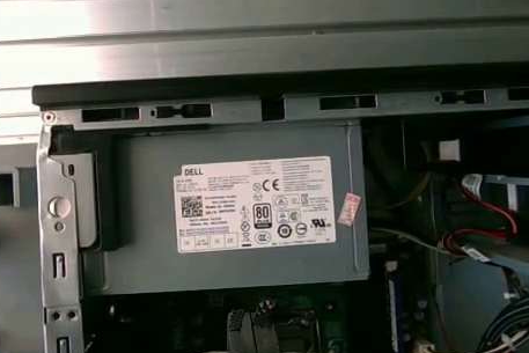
Q1. Looking at this picture, how long is the white sticker at x=263, y=203? Round it.
A1. 0.08 m

Q2. narrower than 0.09 m, the white sticker at x=263, y=203? (Y/N)
A2. Y

Q3. What's the camera depth reading for the white sticker at x=263, y=203? Round it.
A3. 0.22 m

